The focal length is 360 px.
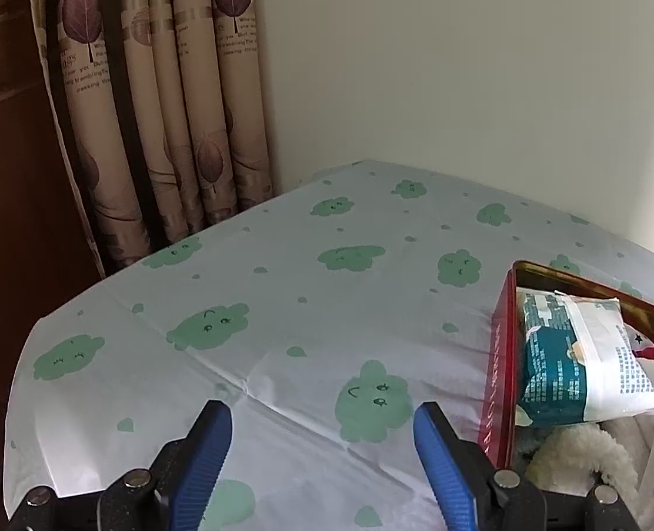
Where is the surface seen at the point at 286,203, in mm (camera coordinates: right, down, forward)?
(-51, -80, 456)

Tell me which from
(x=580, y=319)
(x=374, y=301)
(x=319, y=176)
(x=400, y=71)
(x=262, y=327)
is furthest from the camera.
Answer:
(x=319, y=176)

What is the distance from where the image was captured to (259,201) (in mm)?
789

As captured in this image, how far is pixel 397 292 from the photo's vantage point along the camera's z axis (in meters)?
0.300

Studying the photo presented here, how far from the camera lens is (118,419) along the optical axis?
180mm

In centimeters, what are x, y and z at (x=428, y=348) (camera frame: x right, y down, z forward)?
(7.2, 5.7, 24.4)

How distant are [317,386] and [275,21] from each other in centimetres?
69.5

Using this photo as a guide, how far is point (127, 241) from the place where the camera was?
592mm

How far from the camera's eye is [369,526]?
0.136 m

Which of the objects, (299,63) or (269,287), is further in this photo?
(299,63)

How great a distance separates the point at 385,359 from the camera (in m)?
0.234

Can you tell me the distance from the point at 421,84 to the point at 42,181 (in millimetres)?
611

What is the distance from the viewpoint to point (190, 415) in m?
0.187

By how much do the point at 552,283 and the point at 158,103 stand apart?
64.1cm

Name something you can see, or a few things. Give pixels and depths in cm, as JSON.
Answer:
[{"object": "white fluffy toy", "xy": [580, 450], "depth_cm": 11.0}]

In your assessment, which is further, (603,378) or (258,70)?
(258,70)

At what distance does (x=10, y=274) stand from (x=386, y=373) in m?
0.580

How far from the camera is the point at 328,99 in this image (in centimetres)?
62.8
